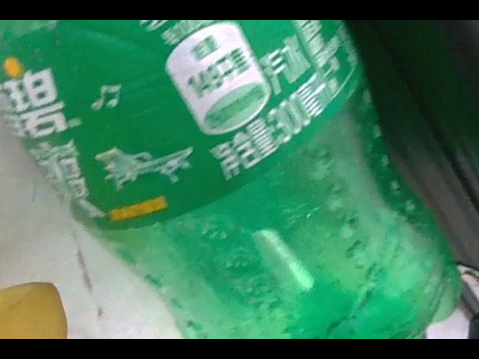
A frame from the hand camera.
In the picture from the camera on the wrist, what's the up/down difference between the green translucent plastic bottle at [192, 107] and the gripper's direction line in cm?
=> 4.5 cm up
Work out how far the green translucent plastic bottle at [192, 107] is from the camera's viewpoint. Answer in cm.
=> 6.5 cm
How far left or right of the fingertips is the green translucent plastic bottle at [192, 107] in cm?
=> 1.4 cm left
